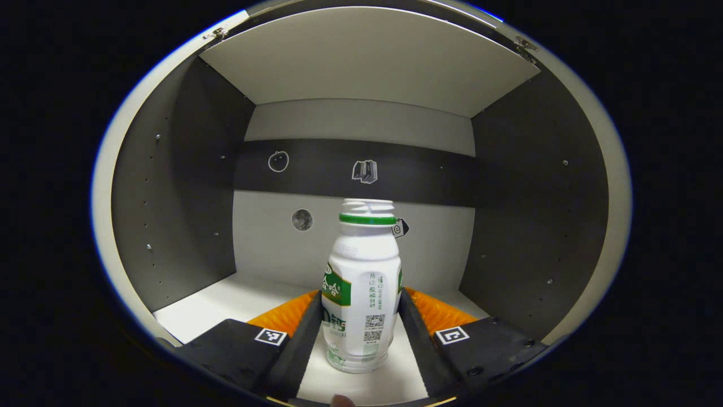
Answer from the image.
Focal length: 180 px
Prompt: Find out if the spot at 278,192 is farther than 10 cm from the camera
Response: Yep

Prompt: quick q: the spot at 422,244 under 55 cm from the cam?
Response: Yep

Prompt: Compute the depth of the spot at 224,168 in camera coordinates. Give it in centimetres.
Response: 27 cm

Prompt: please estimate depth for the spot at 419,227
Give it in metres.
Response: 0.29 m

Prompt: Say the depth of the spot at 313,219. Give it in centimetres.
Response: 30 cm

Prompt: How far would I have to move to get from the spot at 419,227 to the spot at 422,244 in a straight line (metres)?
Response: 0.03 m

